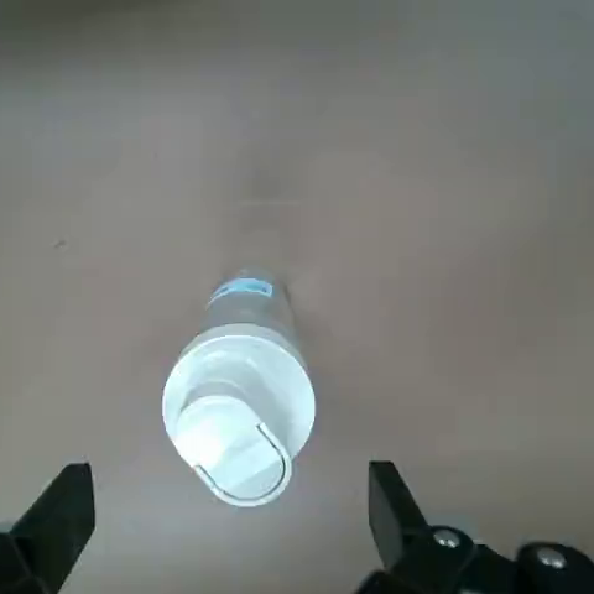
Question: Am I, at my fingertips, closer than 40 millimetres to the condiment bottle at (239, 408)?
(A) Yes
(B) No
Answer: A

